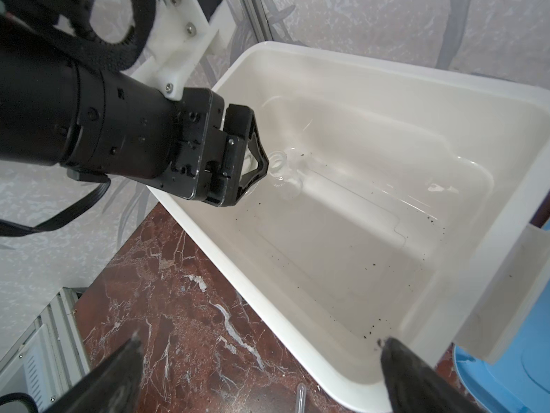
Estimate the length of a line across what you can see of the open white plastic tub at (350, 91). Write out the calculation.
Real size ≈ 23.8 cm
Opposite edges: (280, 340), (453, 72)
Apparent size = √((453 − 280)² + (340 − 72)²) = 319 px
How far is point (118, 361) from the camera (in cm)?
8.0
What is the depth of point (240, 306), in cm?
36.5
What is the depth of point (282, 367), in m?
0.310
